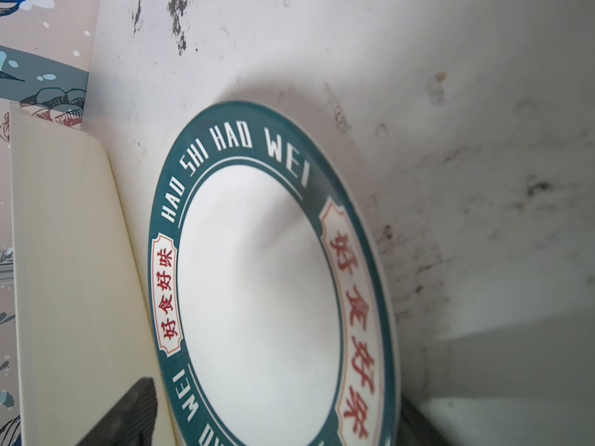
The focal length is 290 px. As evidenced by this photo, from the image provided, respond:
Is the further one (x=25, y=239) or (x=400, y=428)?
(x=25, y=239)

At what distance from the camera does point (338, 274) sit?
10.0 centimetres

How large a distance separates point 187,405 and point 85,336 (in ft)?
0.306

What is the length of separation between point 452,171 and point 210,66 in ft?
0.470

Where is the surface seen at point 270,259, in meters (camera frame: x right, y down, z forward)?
(-0.012, 0.015, 0.126)

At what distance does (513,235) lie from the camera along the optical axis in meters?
0.075

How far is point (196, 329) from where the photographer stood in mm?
173

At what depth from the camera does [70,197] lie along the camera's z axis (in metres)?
0.244

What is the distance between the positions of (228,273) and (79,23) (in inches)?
16.83

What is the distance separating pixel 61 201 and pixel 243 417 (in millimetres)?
233

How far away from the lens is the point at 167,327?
7.64 inches

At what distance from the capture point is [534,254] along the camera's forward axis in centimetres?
7.2

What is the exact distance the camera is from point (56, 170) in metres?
0.248

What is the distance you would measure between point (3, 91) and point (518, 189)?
602 mm

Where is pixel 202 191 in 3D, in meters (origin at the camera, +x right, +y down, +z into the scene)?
(-0.053, -0.016, 0.155)

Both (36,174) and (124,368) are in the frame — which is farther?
(36,174)

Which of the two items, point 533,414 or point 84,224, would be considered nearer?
point 533,414

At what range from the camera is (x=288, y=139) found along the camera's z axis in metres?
0.098

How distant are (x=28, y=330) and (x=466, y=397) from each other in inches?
9.24

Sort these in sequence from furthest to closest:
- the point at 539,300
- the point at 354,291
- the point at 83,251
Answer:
1. the point at 83,251
2. the point at 354,291
3. the point at 539,300

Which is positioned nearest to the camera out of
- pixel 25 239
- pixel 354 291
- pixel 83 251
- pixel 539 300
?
pixel 539 300

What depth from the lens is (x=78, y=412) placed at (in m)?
0.166

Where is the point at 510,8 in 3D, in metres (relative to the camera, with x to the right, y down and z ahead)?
(0.049, -0.047, 0.074)
